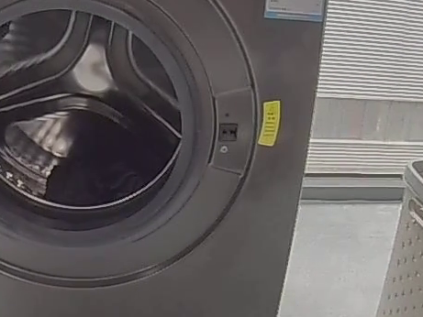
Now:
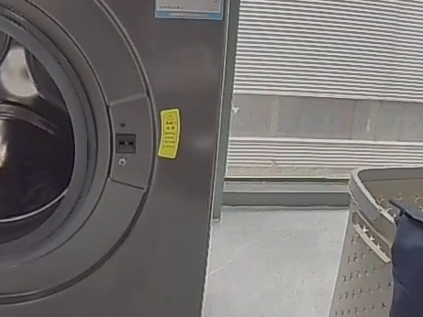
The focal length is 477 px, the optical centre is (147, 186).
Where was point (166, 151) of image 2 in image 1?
[265, 140]
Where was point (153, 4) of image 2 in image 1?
[263, 5]
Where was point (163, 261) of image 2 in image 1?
[253, 243]
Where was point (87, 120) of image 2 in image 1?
[193, 110]
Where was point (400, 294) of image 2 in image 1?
out of view
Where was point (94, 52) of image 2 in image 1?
[205, 47]
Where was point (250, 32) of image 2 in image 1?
hidden
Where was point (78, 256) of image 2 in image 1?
[174, 238]
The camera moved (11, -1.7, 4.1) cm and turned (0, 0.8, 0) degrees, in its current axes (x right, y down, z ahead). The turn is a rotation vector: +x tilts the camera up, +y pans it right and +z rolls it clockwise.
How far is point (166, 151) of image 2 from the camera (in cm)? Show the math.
Same point in image 1: (265, 140)
Lens distortion: small
With the camera's turn undone = (265, 140) rotated by (0, -0.8, 0) degrees = (258, 140)
Parallax in x = 258 - 166 = 92 px
Pixels from centre = 258 - 147 = 111 px
Depth = (focal length * move right - pixels from centre * move ahead) / parallax = (477 * 11 - 111 * 4.1) / 92 = (5247 - 455.1) / 92 = 4791.9 / 92 = 52.1 cm
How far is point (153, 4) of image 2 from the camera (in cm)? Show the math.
Same point in image 1: (263, 5)
Lens distortion: too large to triangulate
Estimated depth: about 44.4 cm
